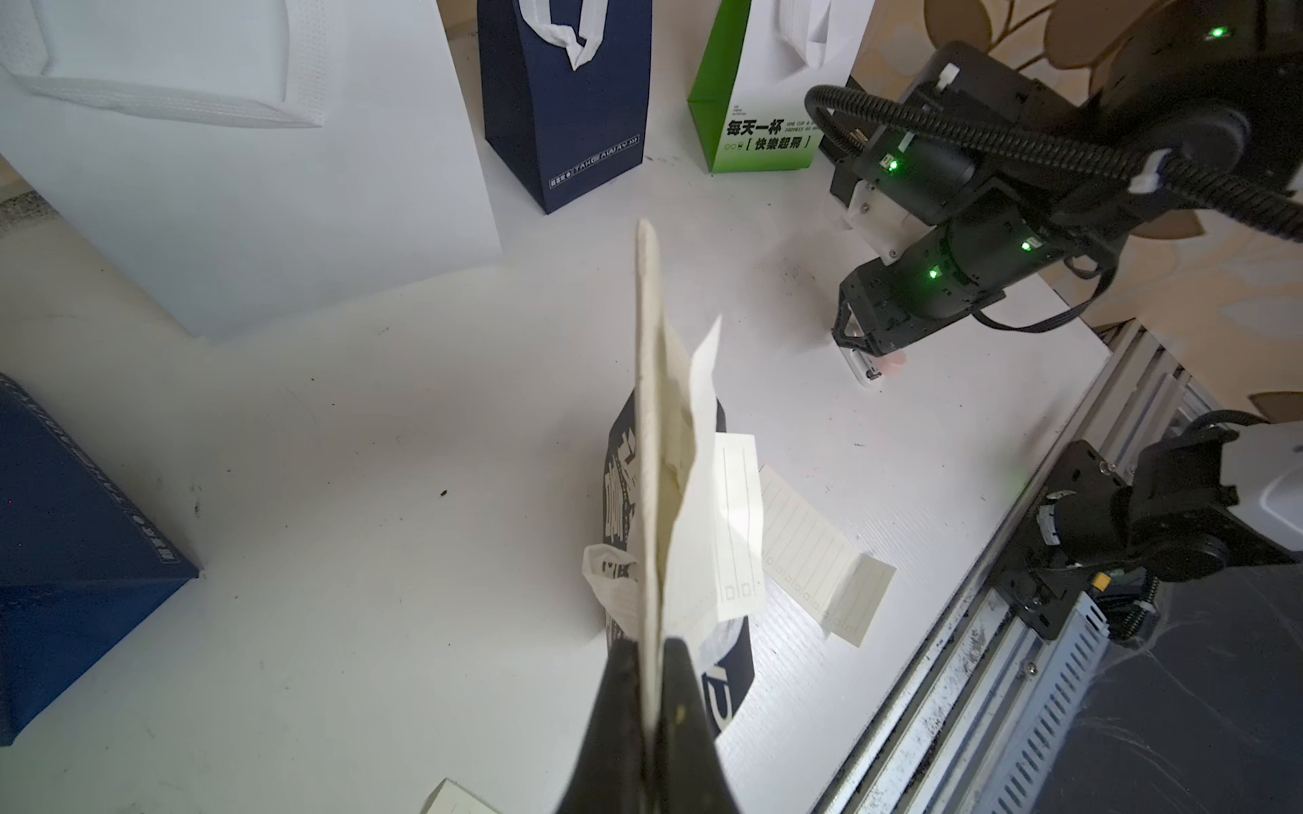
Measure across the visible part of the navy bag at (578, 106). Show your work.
Physical size ≈ 14.0 cm
Edges: (484, 106), (647, 106)
Size in pixels = 647 − 484 = 163 px
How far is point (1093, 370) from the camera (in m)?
0.515
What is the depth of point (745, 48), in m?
0.384
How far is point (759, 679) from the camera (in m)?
0.342
